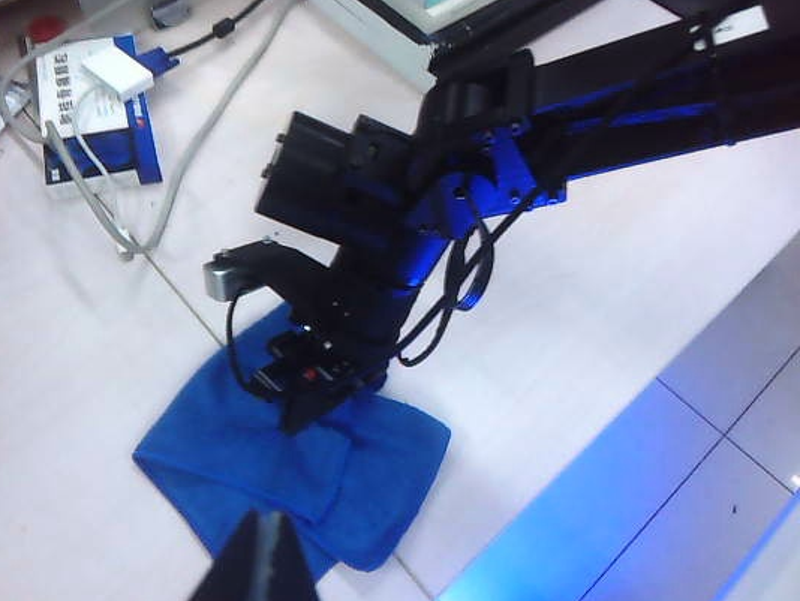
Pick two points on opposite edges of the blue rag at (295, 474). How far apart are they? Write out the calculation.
Physical span ≈ 19.3 cm
Opposite edges: (148, 431), (417, 511)
Apparent span = √((417 − 148)² + (511 − 431)²) = 281 px
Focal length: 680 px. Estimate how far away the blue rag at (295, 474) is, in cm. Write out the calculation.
Depth = focal length × physical span / apparent span = 680 × 19.3 / 281 = 46.7 cm
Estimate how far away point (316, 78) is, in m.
0.71
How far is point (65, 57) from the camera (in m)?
0.68
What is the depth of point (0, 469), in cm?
47.6
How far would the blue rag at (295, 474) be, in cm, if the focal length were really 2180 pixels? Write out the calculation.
Depth = focal length × physical span / apparent span = 2180 × 19.3 / 281 = 149.7 cm
